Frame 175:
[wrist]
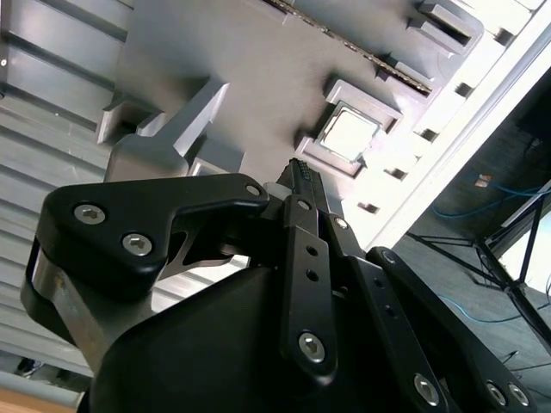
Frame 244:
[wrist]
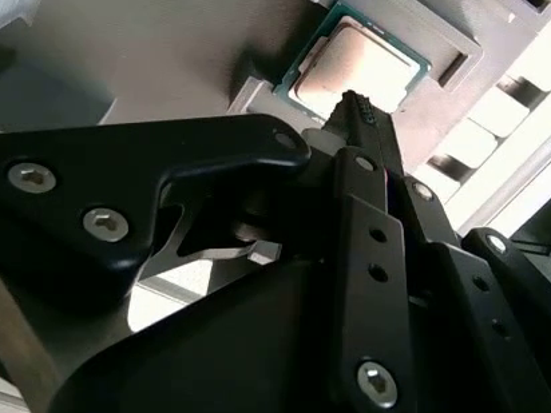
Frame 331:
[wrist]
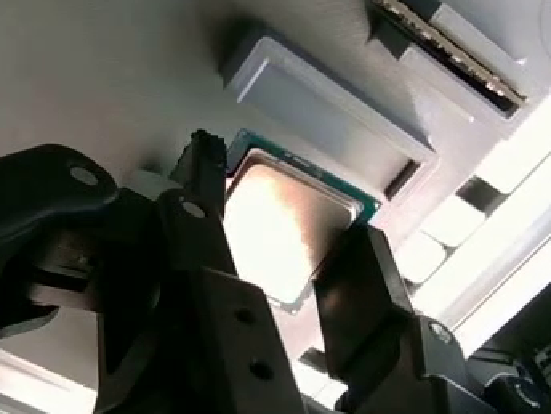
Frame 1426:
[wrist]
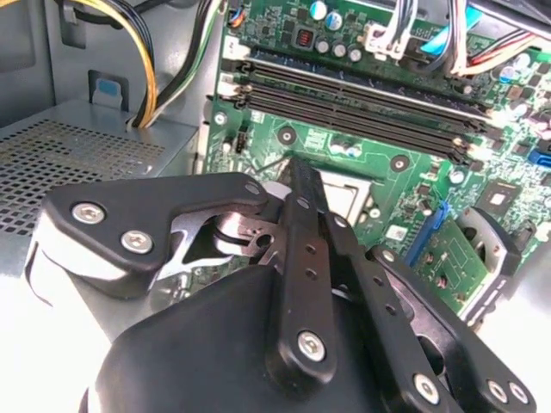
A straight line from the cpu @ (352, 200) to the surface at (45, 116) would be 19.5 centimeters long.
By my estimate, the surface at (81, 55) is 21.3 centimeters from the camera.
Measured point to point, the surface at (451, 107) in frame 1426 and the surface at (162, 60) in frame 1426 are 17.0 centimeters apart.
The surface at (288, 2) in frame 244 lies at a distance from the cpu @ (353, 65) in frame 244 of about 2.9 centimeters.
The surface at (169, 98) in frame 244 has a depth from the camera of 18.6 centimeters.
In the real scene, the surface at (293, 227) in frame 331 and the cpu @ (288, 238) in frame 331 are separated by 0.3 centimeters, point to point.
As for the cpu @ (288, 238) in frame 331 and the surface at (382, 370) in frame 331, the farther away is the cpu @ (288, 238) in frame 331.
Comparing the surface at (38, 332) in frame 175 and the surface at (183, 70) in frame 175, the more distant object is the surface at (38, 332) in frame 175.
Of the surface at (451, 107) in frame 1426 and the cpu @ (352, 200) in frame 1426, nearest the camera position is the surface at (451, 107) in frame 1426.
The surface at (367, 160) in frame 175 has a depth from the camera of 27.8 centimeters.
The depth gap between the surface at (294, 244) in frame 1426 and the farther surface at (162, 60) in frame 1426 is 11.6 centimeters.
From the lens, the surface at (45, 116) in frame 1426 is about 19.6 centimeters away.
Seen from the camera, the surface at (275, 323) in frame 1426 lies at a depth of 7.0 centimeters.
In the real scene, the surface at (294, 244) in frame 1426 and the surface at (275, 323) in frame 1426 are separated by 2.9 centimeters, point to point.
